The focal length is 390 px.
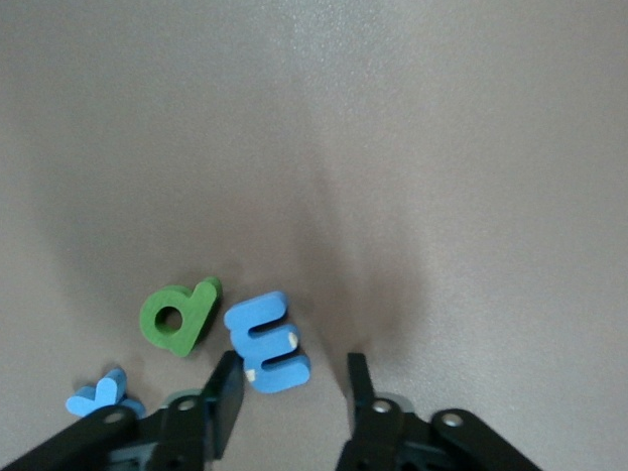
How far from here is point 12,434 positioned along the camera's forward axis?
16.7 cm

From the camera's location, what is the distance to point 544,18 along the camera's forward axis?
0.453 ft

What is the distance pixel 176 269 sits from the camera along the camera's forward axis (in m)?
0.156

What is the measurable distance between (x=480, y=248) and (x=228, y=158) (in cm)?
10.2

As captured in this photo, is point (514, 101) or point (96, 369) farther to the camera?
point (96, 369)

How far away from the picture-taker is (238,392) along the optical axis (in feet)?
0.507

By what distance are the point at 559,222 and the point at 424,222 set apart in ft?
0.167

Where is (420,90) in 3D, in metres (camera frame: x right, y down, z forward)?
(0.039, -0.053, 0.143)

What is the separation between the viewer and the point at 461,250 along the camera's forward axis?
14.9cm

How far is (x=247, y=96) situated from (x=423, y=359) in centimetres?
12.3

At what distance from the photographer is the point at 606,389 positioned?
0.499ft

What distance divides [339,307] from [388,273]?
0.023 meters

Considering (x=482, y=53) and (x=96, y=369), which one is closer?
(x=482, y=53)

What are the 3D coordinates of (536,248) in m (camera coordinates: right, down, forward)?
(0.085, 0.005, 0.148)

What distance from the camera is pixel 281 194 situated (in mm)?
150

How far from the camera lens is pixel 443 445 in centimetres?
10.1
